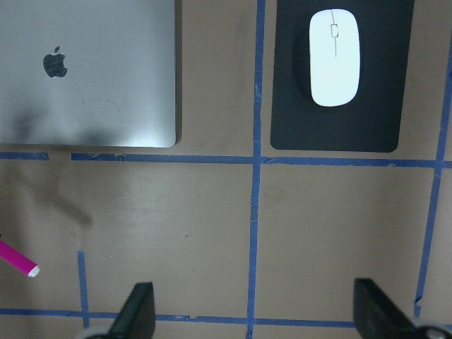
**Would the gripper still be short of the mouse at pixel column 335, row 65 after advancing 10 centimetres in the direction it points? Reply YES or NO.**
YES.

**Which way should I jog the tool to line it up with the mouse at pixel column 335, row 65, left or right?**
right

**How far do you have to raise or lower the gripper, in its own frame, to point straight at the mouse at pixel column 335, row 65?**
Up by 15.4 centimetres.

